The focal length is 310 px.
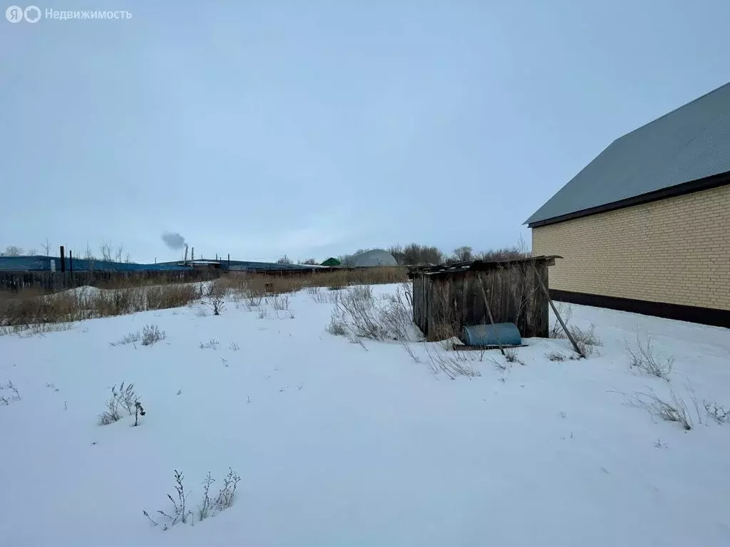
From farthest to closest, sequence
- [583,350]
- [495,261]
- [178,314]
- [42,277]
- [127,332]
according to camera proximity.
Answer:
[42,277] → [178,314] → [127,332] → [495,261] → [583,350]

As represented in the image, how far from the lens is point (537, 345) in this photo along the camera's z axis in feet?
18.8

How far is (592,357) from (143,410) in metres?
6.48

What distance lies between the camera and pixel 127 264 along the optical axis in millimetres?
27312

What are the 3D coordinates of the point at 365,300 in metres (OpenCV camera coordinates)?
(0.01, 0.85, 9.92)

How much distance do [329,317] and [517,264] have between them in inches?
219

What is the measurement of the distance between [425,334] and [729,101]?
38.3 feet

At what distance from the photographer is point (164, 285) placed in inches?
557

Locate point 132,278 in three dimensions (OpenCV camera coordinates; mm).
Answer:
(-12043, 240, 16219)

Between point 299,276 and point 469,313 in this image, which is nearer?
point 469,313

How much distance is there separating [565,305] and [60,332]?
16273mm

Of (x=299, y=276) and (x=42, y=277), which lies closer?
(x=42, y=277)

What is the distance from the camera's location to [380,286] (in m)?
19.7

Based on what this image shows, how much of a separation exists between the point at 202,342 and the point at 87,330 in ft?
12.9

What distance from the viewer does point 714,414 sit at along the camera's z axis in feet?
10.3

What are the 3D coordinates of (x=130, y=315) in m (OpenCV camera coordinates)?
(-7.92, 1.41, 10.56)

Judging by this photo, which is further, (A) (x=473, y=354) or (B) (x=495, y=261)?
(B) (x=495, y=261)

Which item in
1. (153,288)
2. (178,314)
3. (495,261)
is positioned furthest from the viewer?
(153,288)

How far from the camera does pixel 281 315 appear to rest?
1006 centimetres

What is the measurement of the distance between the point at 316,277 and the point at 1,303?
50.0 ft

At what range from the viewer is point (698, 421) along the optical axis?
10.0 feet

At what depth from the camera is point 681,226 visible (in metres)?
8.48

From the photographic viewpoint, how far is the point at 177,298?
13273 millimetres
